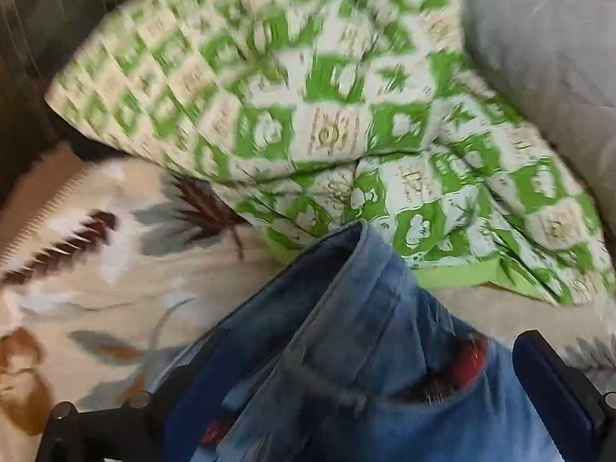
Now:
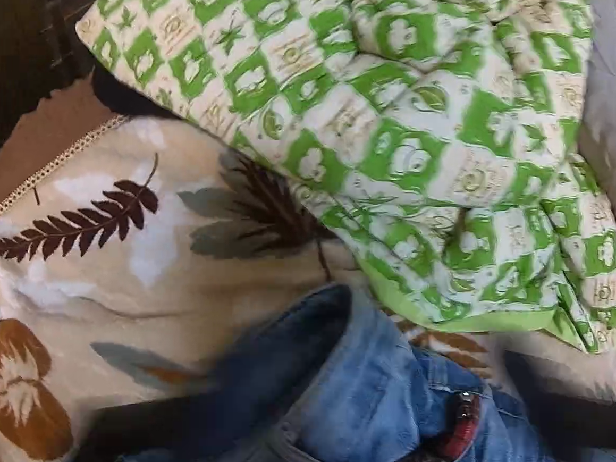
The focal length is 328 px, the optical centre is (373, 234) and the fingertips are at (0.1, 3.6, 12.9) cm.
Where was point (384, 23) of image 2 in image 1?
[250, 31]
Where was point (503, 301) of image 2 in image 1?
[418, 255]
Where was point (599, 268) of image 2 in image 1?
[539, 202]
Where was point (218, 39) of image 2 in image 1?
[140, 86]
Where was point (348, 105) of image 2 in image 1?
[223, 105]
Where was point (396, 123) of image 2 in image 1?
[251, 106]
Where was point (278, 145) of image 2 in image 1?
[188, 155]
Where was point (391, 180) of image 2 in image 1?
[259, 154]
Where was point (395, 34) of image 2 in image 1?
[258, 36]
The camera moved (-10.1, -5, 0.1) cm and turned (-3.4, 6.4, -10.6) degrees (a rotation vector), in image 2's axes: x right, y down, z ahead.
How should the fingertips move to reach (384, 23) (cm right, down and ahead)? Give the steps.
Same point in image 1: (250, 31)
Lens distortion: too large to triangulate
Depth ~ 20.3 cm
Right of the camera ~ 0.7 cm
Down from the camera ~ -15.3 cm
From the fingertips = (right, down, depth) - fingertips = (0.7, -15.3, 20.3) - (0.1, 3.6, 12.9) = (0.6, -18.9, 7.4) cm
Between the fingers? no
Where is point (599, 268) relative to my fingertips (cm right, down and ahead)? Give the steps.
Same point in image 1: (539, 202)
Lens distortion: too large to triangulate
Depth ~ 25.6 cm
Right of the camera ~ 21.3 cm
Down from the camera ~ 3.3 cm
From the fingertips = (right, down, depth) - fingertips = (21.3, 3.3, 25.6) - (0.1, 3.6, 12.9) = (21.2, -0.3, 12.7) cm
Between the fingers? no
